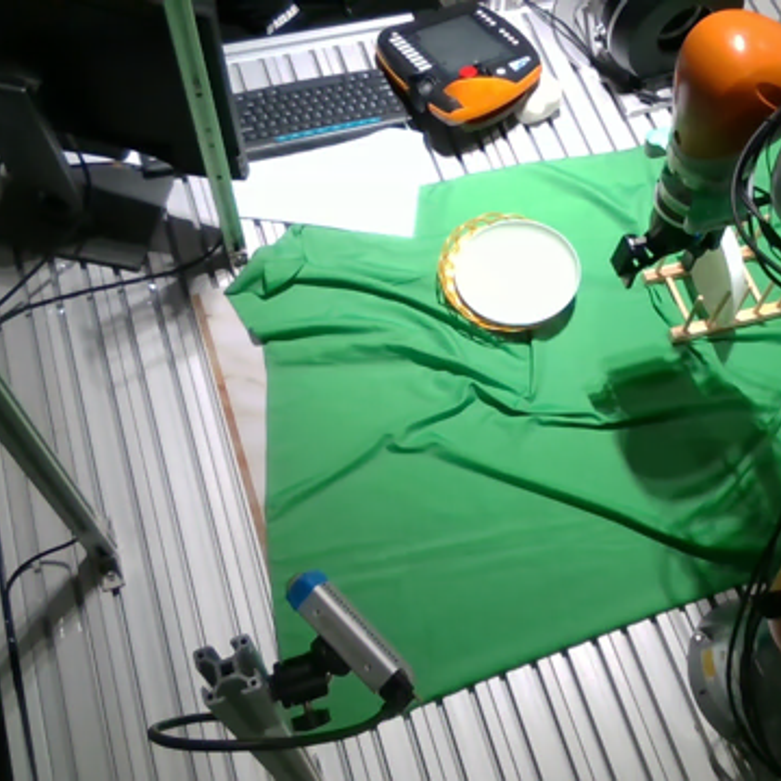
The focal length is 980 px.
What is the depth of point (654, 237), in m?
1.23
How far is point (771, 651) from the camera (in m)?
0.99
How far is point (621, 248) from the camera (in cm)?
124.9
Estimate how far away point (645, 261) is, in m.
1.26
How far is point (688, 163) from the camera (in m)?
1.08
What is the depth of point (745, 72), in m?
0.94
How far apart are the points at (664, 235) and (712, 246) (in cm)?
11.7
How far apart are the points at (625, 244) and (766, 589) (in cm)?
46.8
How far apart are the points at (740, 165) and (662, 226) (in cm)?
15.9
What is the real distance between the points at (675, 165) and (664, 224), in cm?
10.7
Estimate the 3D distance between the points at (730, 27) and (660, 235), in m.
0.31
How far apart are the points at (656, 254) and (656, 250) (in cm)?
0.6
